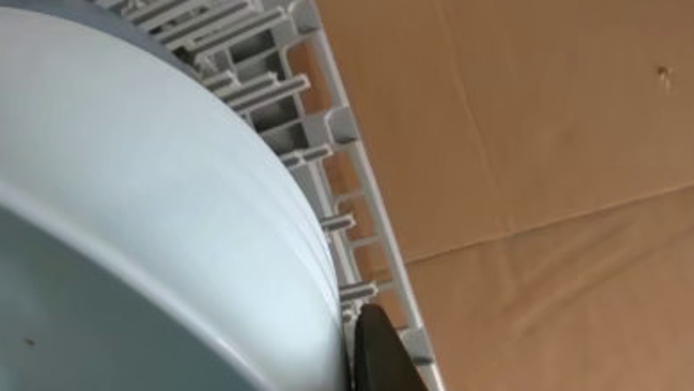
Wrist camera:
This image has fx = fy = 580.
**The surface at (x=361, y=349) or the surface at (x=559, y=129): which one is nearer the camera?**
surface at (x=361, y=349)

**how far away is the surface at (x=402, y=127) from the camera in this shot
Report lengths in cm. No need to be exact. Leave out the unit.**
68

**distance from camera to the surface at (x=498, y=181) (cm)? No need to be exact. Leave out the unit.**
65

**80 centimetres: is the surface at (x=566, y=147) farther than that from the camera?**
no

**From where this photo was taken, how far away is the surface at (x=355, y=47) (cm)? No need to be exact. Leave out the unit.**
69

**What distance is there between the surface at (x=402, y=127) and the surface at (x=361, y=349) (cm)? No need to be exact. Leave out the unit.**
61

